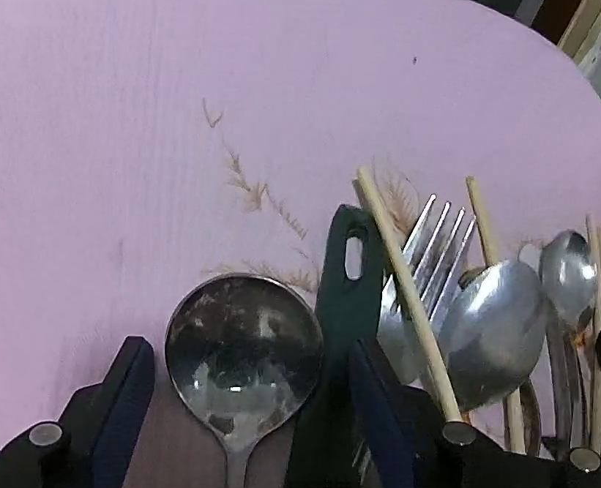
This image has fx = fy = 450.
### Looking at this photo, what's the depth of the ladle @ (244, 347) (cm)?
roughly 11.6 centimeters

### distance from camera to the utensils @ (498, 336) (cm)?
roughly 13.5 centimeters

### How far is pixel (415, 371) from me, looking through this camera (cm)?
roughly 13.7 centimeters

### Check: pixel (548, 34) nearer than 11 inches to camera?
no

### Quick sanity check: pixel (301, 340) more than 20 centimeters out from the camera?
no

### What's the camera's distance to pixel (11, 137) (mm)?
roughly 146 millimeters

